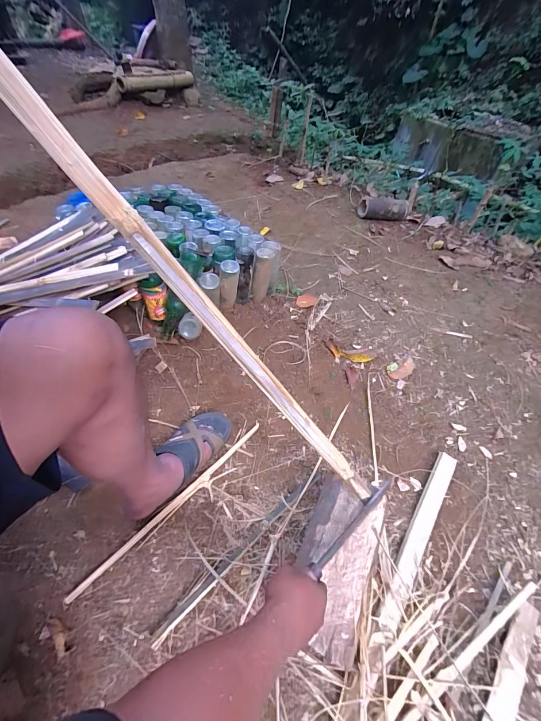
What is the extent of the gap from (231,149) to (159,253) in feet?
8.632

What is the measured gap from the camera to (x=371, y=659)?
59.4 cm

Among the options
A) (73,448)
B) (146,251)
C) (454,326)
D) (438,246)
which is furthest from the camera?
(438,246)

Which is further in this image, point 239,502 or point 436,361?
point 436,361

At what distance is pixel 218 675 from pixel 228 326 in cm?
32.9

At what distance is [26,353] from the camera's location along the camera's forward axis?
14.58 inches

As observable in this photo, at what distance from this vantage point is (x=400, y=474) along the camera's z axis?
2.630 ft

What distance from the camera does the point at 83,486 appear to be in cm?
74.0

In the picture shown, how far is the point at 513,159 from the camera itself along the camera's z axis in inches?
56.04

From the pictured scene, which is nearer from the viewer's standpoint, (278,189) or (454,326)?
(454,326)

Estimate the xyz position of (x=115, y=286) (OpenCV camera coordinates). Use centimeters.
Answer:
(-39.9, -19.8, 82.8)

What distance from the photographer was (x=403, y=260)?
1.425 meters

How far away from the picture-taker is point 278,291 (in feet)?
3.807

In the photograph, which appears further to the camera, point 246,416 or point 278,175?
point 278,175

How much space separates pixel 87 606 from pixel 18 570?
0.148 m

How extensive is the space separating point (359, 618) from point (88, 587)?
18.92 inches

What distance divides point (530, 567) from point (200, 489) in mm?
698

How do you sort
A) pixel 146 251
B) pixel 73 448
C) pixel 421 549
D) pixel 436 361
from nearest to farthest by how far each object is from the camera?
pixel 146 251, pixel 73 448, pixel 421 549, pixel 436 361

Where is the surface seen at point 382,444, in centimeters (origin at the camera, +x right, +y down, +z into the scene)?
(28.8, 20.6, 85.6)

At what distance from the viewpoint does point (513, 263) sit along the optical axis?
58.64 inches

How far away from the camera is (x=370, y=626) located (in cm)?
60.1

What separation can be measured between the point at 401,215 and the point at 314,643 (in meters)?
1.764

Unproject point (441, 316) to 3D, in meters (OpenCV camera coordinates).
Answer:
(0.629, -0.172, 1.183)
